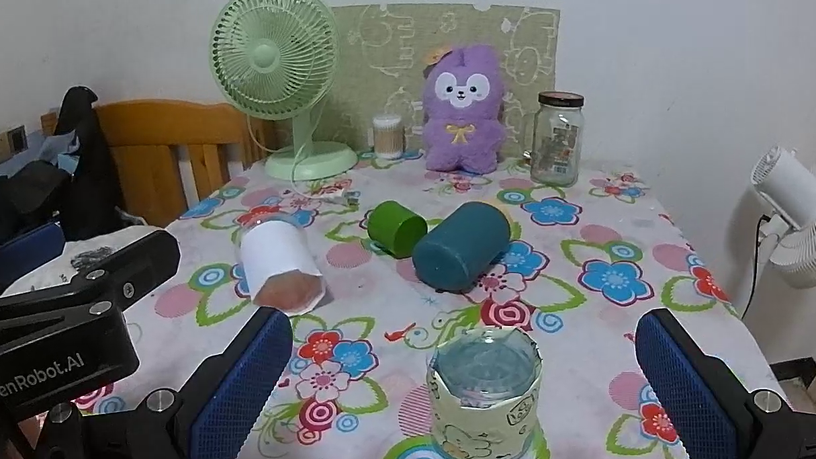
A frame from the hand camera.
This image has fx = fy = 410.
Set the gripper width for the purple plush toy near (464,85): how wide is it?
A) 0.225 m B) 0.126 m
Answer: B) 0.126 m
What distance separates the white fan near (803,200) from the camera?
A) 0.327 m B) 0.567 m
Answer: B) 0.567 m
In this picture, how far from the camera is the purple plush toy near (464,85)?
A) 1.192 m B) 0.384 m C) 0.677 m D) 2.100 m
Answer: C) 0.677 m
